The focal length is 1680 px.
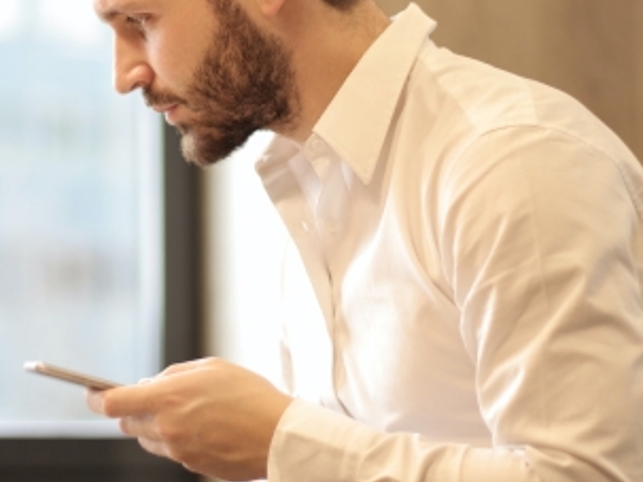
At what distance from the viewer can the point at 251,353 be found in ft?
9.73

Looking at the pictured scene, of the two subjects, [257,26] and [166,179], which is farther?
[166,179]

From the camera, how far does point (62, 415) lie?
124 inches

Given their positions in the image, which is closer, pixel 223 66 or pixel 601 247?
pixel 601 247

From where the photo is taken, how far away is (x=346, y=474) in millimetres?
1341

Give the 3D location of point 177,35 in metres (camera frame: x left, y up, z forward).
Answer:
(0.15, 0.21, 1.74)

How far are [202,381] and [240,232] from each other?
1712 mm

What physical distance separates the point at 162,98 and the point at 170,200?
1.42 metres

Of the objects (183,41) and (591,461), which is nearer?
(591,461)

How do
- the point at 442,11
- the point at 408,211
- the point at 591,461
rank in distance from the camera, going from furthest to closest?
the point at 442,11 → the point at 408,211 → the point at 591,461

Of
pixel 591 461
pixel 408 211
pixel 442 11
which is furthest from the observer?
pixel 442 11

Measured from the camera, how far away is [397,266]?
1.59 metres

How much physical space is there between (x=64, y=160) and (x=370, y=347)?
165 centimetres

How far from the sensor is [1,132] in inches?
123

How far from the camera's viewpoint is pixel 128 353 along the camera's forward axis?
3205mm

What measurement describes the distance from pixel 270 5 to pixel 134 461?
160 centimetres

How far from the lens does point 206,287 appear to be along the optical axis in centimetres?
320

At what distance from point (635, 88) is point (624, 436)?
1.81 meters

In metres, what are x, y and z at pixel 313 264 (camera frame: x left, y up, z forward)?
(0.01, -0.02, 1.72)

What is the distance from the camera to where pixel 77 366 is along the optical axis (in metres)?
3.19

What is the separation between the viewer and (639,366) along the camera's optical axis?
1.37 meters

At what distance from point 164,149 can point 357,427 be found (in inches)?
74.5

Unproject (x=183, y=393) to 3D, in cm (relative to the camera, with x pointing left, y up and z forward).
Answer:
(11, -12, 133)
